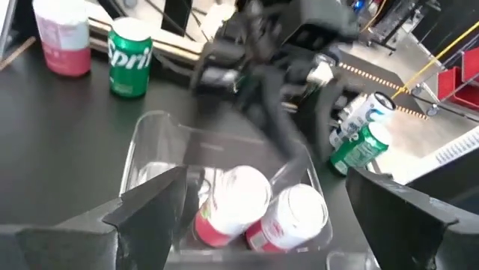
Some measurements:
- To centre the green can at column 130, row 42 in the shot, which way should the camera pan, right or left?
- Left.
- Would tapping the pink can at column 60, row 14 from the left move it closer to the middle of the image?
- Yes.
